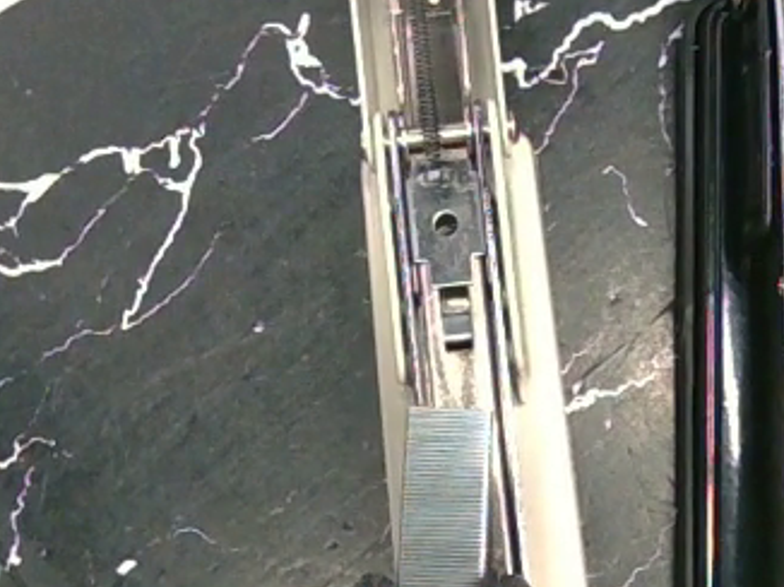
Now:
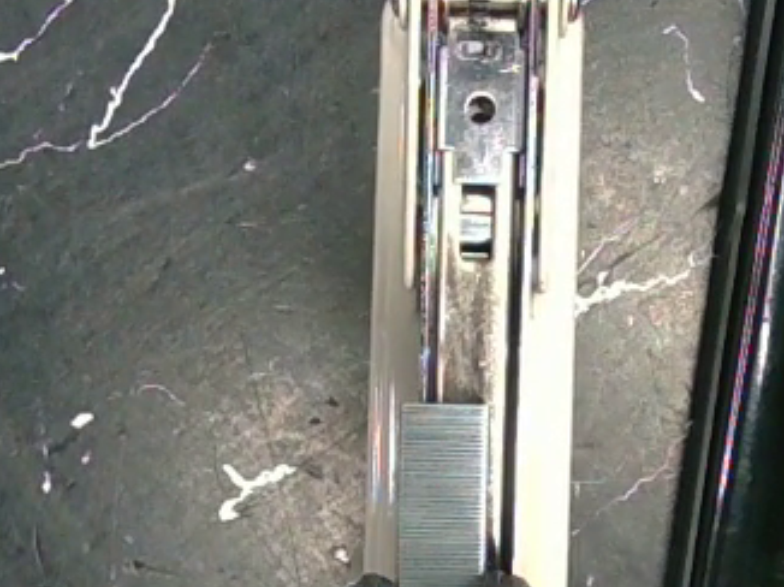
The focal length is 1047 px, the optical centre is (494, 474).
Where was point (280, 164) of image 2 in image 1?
[284, 324]
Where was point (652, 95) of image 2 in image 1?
[600, 226]
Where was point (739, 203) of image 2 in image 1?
[688, 306]
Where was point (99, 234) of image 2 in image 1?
[135, 401]
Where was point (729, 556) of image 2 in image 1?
out of view
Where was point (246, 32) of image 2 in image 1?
[248, 219]
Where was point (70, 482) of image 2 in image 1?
out of view
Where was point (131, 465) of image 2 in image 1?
out of view
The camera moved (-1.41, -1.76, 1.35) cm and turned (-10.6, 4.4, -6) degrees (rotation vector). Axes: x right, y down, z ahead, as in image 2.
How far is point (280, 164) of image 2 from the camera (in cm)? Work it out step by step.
In image 1: (284, 324)
Lens distortion: small
Without the rotation = (284, 324) rotated by (10.6, -4.4, 6) degrees = (215, 86)
Disparity in y = 86 − 164 = -78 px
Pixels from centre = 86 − 474 = -388 px
Depth = (focal length × move down − pixels from centre × move ahead) / disparity = (1047 × (-1.76) − (-388) × 1.35) / (-78) = (-1842.72 − (-523.8)) / (-78) = -1318.92 / (-78) = 16.9 cm
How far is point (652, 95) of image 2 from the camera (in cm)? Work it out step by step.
In image 1: (600, 226)
Lens distortion: small
Without the rotation = (600, 226) rotated by (10.6, -4.4, 6) degrees = (561, 21)
Disparity in x = 561 − 652 = -91 px
Pixels from centre = 561 − 494 = 67 px
Depth = (focal length × move right − pixels from centre × move ahead) / disparity = (1047 × (-1.41) − 67 × 1.35) / (-91) = (-1476.27 − 90.45) / (-91) = -1566.72 / (-91) = 17.2 cm
